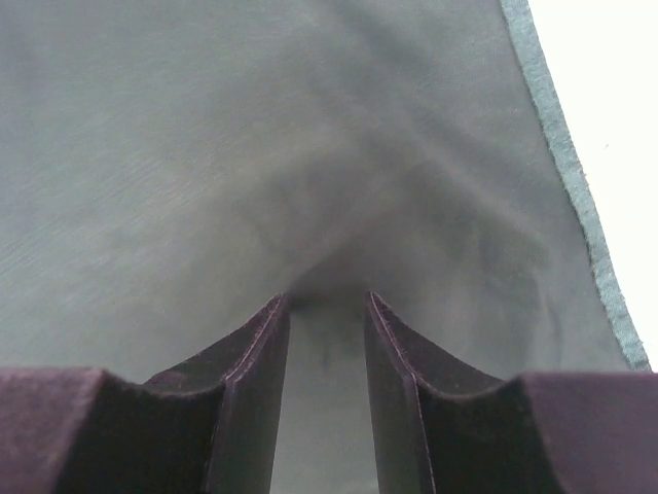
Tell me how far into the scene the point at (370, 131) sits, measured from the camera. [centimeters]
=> It's 13.2 centimeters away.
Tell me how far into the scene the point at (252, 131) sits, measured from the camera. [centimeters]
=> It's 13.2 centimeters away.
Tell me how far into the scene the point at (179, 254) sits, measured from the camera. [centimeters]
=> It's 14.7 centimeters away.
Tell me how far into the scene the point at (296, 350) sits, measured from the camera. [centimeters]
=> It's 16.0 centimeters away.
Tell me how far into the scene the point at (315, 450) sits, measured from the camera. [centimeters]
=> It's 17.7 centimeters away.
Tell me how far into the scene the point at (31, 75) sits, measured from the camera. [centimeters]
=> It's 12.8 centimeters away.
